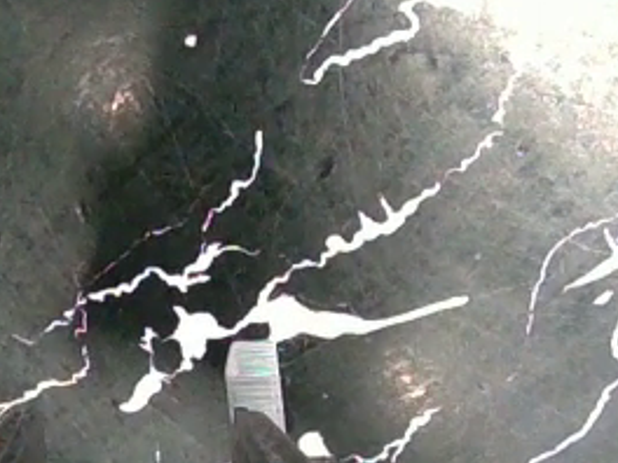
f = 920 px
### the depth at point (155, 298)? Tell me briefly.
In camera coordinates, point (155, 298) has a depth of 6.3 inches.

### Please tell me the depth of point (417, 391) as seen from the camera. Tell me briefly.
The image puts point (417, 391) at a depth of 6.5 inches.

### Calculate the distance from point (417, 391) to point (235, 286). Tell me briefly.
The 3D distance between point (417, 391) and point (235, 286) comes to 1.5 inches.

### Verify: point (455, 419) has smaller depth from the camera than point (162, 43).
nope

